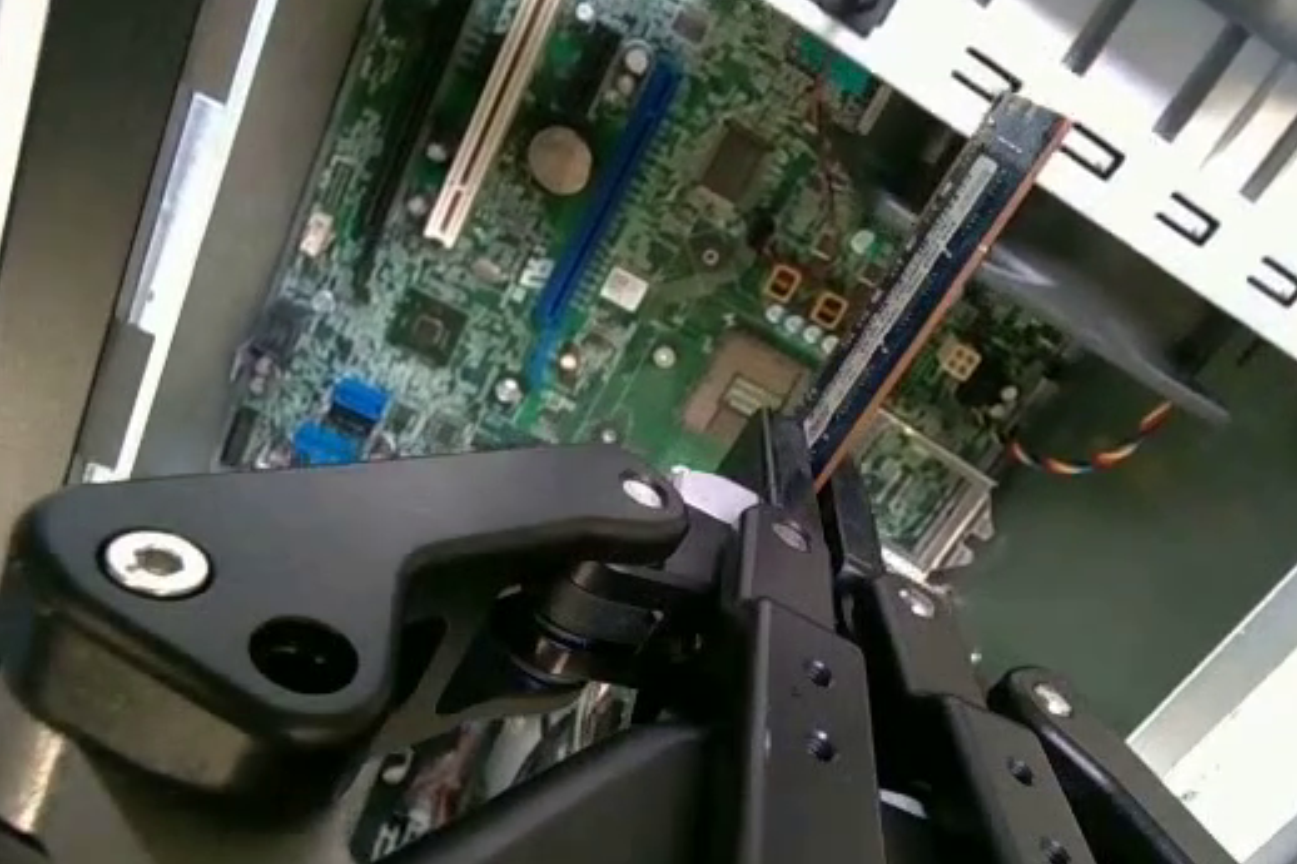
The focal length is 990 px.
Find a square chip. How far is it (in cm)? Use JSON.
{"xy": [426, 326], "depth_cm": 33.7}
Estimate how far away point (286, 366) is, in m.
0.34
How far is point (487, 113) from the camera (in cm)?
29.5
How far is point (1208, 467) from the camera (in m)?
0.27
